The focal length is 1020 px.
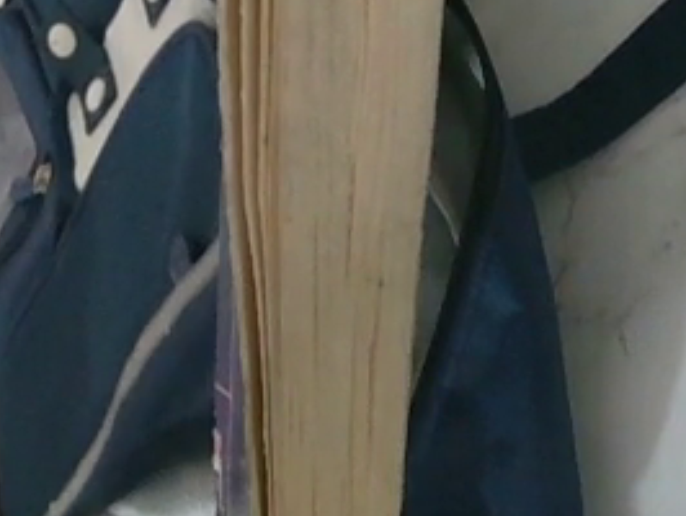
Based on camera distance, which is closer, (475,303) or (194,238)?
(475,303)

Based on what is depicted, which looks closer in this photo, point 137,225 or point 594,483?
point 594,483

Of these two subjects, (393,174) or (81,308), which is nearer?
(393,174)

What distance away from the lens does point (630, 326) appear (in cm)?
29.0

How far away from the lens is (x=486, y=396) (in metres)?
0.27

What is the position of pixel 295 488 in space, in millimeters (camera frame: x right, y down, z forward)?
(-3, 15, 68)

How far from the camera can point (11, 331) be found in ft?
1.55

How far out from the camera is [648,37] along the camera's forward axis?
0.949 feet

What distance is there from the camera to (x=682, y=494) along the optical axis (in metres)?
0.28

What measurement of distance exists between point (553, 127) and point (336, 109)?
26.0 centimetres

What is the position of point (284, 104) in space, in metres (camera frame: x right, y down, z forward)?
(-0.004, -0.009, 0.061)

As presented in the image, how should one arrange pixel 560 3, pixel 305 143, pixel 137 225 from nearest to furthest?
pixel 305 143 → pixel 560 3 → pixel 137 225

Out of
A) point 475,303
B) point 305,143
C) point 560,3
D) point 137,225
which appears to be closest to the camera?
point 305,143

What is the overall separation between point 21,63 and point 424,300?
300 millimetres

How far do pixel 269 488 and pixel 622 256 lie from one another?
0.24 meters

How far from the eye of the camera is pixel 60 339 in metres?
0.43

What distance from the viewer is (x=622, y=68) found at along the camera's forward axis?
0.30 meters

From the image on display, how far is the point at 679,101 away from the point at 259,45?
0.795 feet

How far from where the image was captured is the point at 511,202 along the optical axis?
278 mm

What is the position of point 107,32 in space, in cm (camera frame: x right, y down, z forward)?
(-10.0, -9.5, 42.5)

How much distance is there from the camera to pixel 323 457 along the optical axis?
6.8 cm
